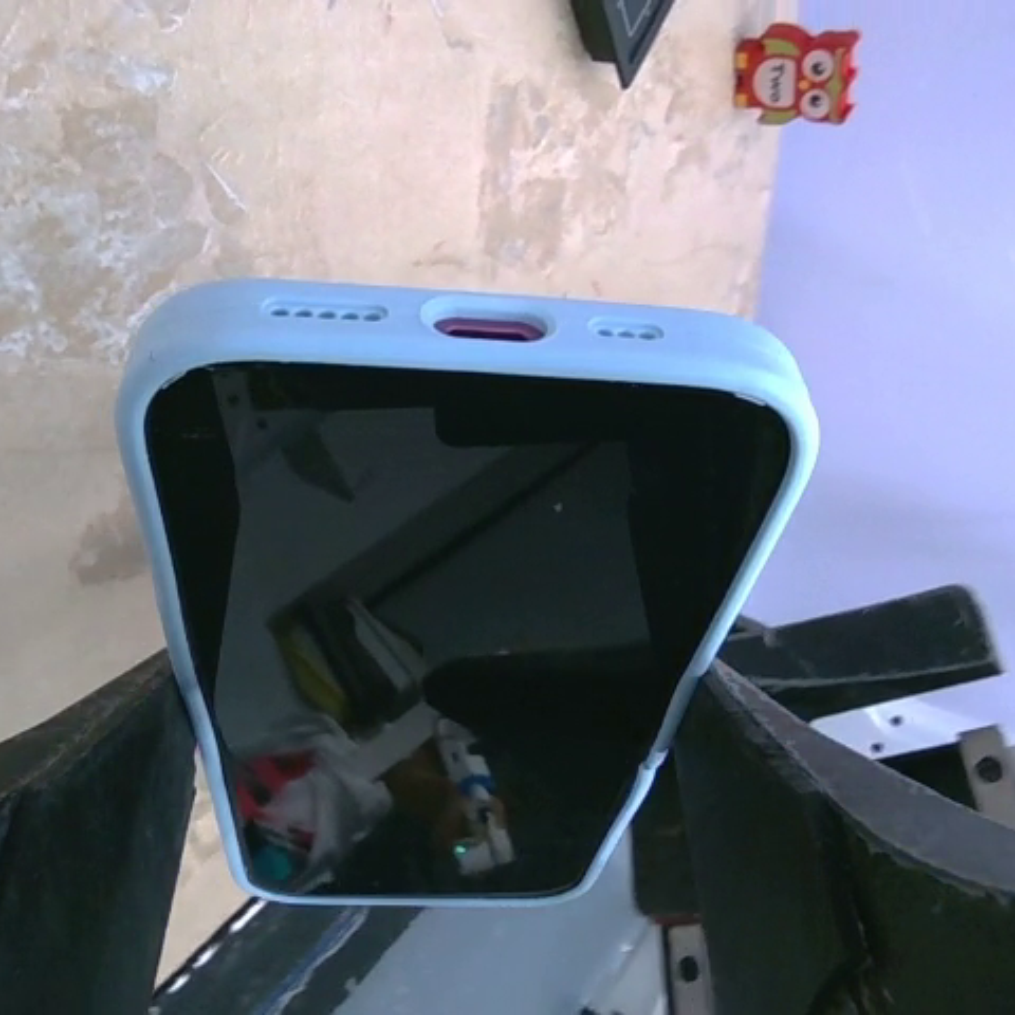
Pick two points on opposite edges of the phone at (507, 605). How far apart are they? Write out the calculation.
Real size ≈ 7.2 cm
Edges: (157, 584), (735, 620)
Size in the image = sqrt((735 - 157)^2 + (620 - 584)^2) = 579 px
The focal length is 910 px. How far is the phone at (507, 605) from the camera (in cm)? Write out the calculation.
Distance = focal length * real size / size in the image = 910 * 7.2 / 579 = 11.3 cm
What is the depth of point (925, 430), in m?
0.716
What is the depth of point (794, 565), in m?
0.835
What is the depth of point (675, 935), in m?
0.222
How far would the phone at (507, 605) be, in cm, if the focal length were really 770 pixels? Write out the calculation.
Distance = focal length * real size / size in the image = 770 * 7.2 / 579 = 9.6 cm
